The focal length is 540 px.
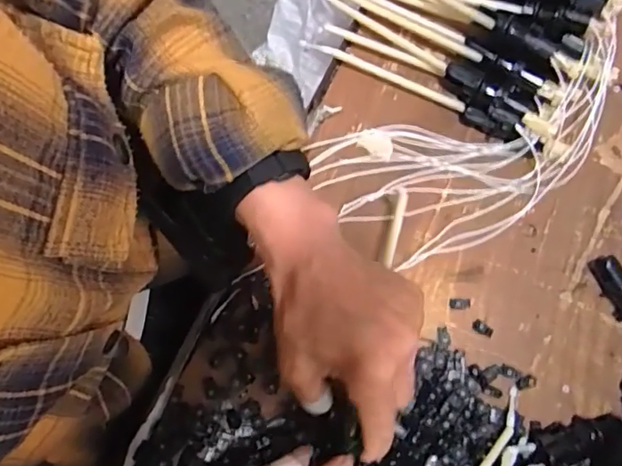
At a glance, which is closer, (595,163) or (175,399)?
(175,399)

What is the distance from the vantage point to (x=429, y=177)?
1.387 ft

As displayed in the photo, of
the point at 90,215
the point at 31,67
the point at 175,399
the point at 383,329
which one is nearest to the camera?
the point at 31,67

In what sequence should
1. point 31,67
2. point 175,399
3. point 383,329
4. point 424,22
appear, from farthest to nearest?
point 424,22, point 175,399, point 383,329, point 31,67

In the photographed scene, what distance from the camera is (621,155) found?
429mm

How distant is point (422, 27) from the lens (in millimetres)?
426

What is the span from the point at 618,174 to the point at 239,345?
0.326m

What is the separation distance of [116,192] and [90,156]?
0.021 meters

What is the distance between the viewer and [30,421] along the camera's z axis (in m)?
0.242

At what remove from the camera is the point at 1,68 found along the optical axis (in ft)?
0.599

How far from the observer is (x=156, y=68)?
28.5 cm

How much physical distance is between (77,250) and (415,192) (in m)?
0.267

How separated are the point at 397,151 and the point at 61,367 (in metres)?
0.285

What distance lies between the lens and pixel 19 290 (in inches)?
8.05

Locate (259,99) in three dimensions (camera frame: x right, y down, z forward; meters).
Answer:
(-0.027, -0.070, 0.282)

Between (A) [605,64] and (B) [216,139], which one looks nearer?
(B) [216,139]

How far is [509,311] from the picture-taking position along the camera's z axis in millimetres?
405

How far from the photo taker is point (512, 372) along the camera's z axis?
1.301ft

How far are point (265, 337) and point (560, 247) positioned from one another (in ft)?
0.784

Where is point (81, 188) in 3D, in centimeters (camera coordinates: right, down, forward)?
(-9.6, -1.9, 22.6)

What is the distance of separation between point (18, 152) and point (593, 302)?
39.3 centimetres

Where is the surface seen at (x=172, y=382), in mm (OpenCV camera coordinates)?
(-99, 108, 384)

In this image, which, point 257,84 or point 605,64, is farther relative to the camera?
point 605,64
